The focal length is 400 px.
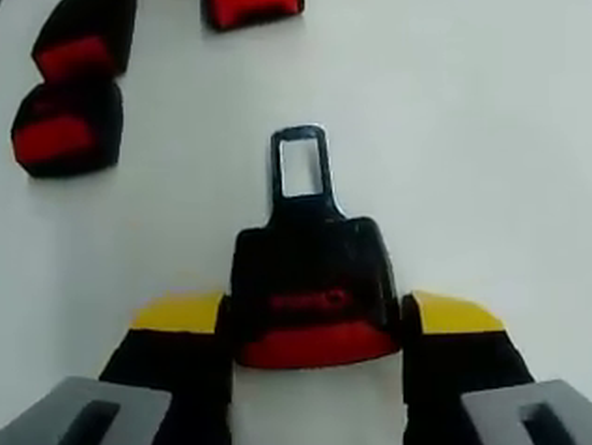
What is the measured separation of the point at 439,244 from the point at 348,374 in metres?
0.058

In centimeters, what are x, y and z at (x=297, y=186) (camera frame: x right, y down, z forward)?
(0.1, -1.4, 15.0)

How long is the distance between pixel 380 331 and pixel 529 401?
5.4 cm

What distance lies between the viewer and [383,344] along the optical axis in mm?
111

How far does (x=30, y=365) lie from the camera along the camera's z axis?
13.4 cm

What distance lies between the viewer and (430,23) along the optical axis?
7.10 inches

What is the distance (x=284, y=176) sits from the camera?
0.499ft

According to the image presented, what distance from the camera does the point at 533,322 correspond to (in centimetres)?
12.7

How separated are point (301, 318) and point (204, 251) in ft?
0.178

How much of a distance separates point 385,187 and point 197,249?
76mm

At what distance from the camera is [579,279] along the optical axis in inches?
5.11

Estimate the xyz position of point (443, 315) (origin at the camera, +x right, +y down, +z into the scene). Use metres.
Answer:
(0.037, 0.025, 0.095)

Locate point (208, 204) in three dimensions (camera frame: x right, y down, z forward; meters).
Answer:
(-0.035, -0.006, 0.155)

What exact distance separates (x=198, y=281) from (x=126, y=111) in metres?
0.093

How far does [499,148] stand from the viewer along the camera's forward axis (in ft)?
0.501

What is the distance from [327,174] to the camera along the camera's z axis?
0.482ft

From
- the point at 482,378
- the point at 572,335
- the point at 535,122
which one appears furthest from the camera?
the point at 535,122

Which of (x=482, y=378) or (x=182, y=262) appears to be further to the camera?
(x=182, y=262)

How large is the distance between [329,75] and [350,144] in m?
0.038

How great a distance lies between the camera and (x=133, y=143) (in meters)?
0.168

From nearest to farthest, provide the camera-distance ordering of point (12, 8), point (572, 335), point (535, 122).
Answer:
point (572, 335) < point (535, 122) < point (12, 8)

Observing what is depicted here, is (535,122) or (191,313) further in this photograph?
(535,122)
